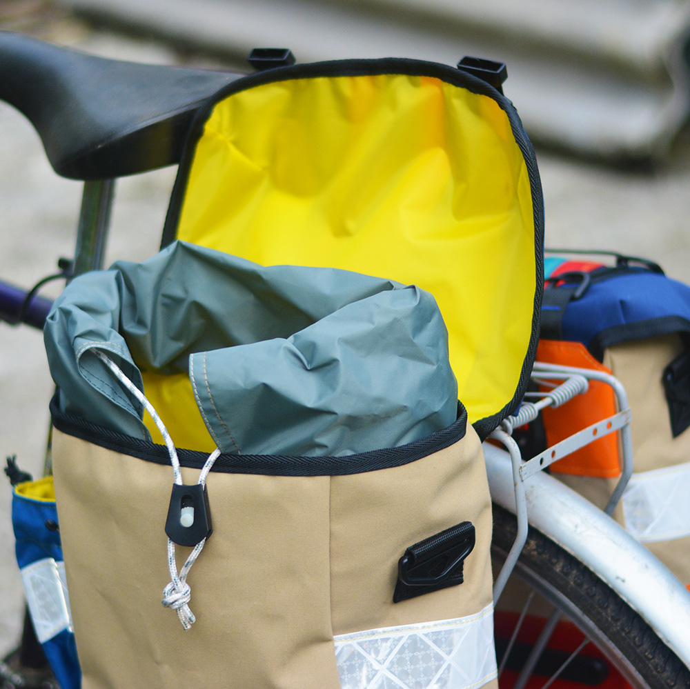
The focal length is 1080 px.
**Compute the depth of the black plastic buckle clip @ column 435, row 562 in camera coordinates. Use metres. Round it. Leave out the unit.**
0.74

**If you measured the black plastic buckle clip @ column 435, row 562 with a tape, what would you get along its longest side? Use metres. Round it. Leave out the unit.**
0.07

**Measure longest side of the gray roll-top liner. Use metres. Round it. Leave out the unit.**
0.28

